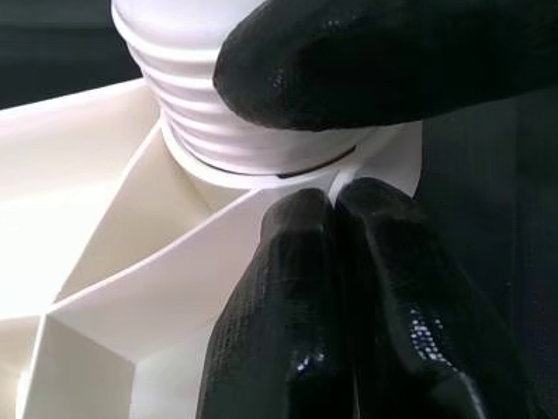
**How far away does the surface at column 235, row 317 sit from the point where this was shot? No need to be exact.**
7 cm

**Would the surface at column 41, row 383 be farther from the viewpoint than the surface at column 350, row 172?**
Yes

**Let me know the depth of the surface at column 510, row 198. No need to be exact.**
16 cm

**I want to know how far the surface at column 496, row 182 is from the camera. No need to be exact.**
16 cm

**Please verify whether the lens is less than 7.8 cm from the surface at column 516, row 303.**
No

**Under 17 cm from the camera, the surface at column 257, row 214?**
Yes

